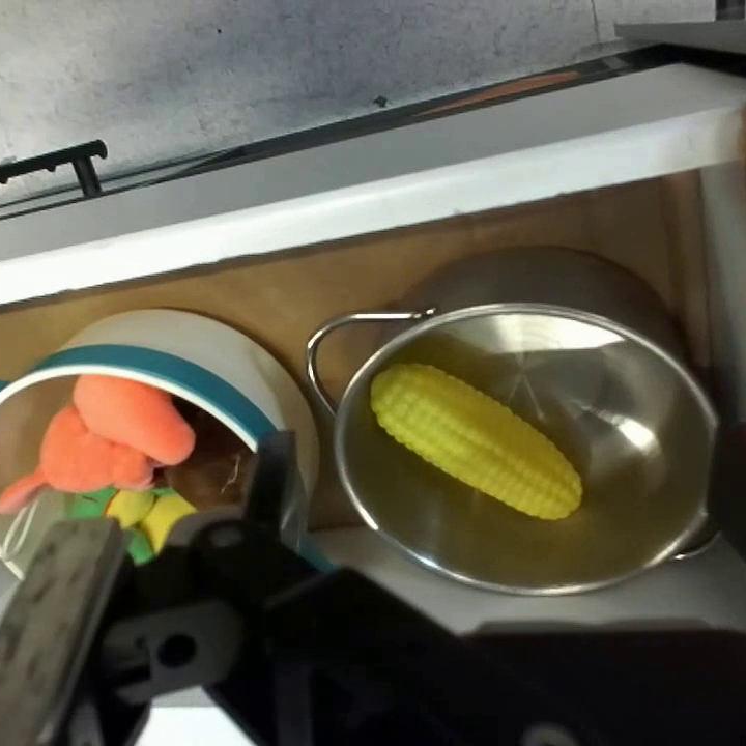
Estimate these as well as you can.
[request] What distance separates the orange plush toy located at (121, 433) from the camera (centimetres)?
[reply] 26.1
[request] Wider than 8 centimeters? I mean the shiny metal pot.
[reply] Yes
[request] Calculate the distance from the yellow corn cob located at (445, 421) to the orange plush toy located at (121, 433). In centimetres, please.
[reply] 11.3
